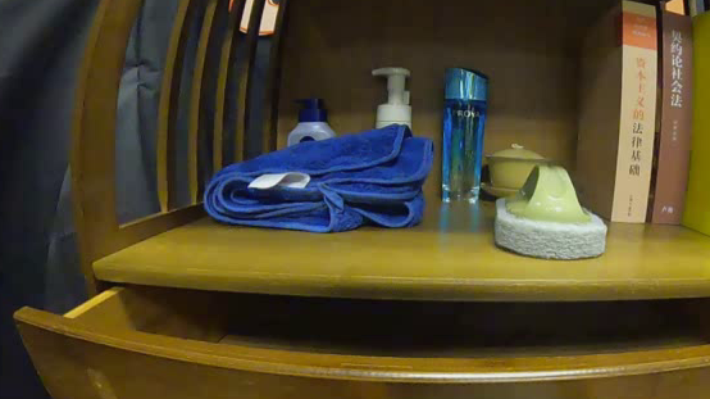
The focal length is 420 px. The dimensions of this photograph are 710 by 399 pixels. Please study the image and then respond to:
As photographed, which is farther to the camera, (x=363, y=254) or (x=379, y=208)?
(x=379, y=208)

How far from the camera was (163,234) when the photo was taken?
34.1 centimetres

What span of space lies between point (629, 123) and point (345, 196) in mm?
287

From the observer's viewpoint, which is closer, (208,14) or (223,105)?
(208,14)

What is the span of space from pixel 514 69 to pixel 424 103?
0.439 ft

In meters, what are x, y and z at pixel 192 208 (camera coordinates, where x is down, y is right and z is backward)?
(0.004, -0.162, -0.395)

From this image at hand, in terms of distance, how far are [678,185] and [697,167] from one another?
0.033m

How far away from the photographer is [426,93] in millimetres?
547

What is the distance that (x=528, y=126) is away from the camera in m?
0.528

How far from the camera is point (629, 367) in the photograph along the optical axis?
4.12 inches

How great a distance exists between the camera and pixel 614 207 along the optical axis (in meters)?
0.359

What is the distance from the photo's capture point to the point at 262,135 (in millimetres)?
561

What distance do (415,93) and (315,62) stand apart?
6.01 inches

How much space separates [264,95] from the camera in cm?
54.7

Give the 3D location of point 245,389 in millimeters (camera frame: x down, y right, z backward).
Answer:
(73, -44, -132)

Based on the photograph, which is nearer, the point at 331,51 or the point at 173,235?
the point at 173,235

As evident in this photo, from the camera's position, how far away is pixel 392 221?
33.5 cm

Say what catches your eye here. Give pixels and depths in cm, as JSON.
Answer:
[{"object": "blue bottle", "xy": [462, 116], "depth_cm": 48.7}, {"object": "small lidded pot", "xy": [514, 167], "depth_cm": 45.8}, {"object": "pump bottle", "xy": [392, 98], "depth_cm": 52.8}, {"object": "folded blue towel", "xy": [319, 185], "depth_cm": 32.3}, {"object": "wooden countertop", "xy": [423, 261], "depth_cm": 24.3}]
